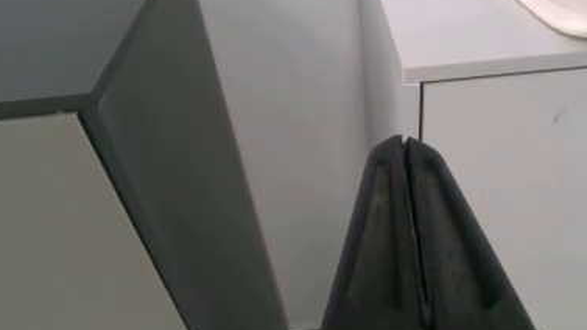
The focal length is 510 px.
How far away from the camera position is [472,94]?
420mm

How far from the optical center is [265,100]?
0.741m

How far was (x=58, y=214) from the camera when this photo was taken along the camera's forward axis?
46.4cm

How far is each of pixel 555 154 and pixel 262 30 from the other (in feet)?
1.310

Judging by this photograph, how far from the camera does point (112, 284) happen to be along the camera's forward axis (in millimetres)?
522

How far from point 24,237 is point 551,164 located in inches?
18.93

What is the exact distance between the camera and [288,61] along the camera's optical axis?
2.316 ft

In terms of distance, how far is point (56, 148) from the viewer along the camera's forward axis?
0.426m

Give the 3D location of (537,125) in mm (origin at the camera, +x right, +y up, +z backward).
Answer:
(222, 36, -439)

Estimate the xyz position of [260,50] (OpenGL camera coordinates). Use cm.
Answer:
(-4.1, 15.2, -69.5)

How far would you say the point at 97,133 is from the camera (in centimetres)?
42.0

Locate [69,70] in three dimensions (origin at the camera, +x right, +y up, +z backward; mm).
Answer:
(-168, 71, -415)

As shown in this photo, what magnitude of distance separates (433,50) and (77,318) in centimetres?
44.0

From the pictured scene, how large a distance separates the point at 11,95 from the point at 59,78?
0.116 feet

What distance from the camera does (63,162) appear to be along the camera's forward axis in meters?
0.433

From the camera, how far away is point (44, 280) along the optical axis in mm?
512

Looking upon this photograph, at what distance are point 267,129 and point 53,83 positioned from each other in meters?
0.387
